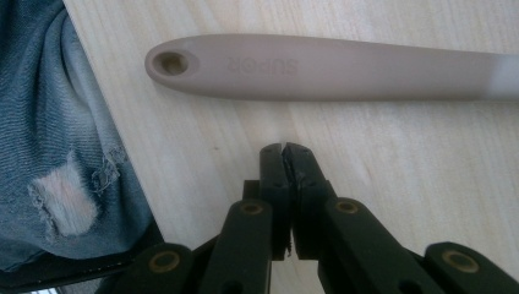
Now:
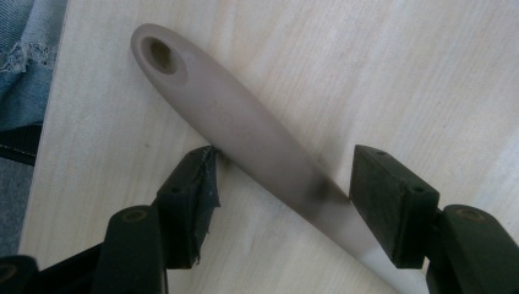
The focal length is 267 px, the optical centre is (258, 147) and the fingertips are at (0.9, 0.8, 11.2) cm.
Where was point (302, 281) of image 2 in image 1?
[450, 174]
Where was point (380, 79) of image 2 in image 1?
out of view
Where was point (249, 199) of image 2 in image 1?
[330, 131]
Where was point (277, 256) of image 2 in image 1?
[401, 166]
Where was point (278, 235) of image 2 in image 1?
[385, 145]
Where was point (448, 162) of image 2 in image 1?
out of view
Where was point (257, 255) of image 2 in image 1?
[381, 178]
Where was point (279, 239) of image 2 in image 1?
[389, 148]
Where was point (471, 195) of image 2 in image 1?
out of view
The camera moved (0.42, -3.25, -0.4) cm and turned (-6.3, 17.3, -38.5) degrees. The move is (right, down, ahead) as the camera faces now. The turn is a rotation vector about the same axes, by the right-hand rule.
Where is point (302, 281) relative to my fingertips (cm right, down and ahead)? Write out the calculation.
Match in image 1: (450, 174)
Lens distortion: small
With the camera's turn undone = (450, 174) rotated by (6.3, -17.3, 38.5) degrees = (310, 218)
Shift in y = 218 - 281 = -63 px
Pixels from centre = 218 - 147 = 71 px
Depth = (focal length * move down - pixels from centre * move ahead) / shift = (267 * (-3.25) - 71 * (-0.4)) / (-63) = (-867.75 - (-28.4)) / (-63) = -839.35 / (-63) = 13.3 cm
Right of the camera = (x - centre x) * depth / focal length = (302 - 258) * 13.3 / 267 = 2.2 cm
Down from the camera = (y - centre y) * depth / focal length = (281 - 147) * 13.3 / 267 = 6.7 cm
Offset = (right, down, depth) - fingertips = (2.2, 6.7, 13.3) - (0.9, 0.8, 11.2) = (1.3, 5.9, 2.1) cm
Between the fingers? no
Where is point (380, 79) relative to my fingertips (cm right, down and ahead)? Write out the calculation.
Match in image 1: out of view, so can't triangulate
Estimated depth ~ 10.6 cm
Right of the camera = (x - centre x) * depth / focal length = (380 - 258) * 10.6 / 267 = 4.8 cm
Down from the camera = (y - centre y) * depth / focal length = (79 - 147) * 10.6 / 267 = -2.7 cm
Offset = (right, down, depth) - fingertips = (4.8, -2.7, 10.6) - (0.9, 0.8, 11.2) = (3.9, -3.5, -0.6) cm
Between the fingers? no
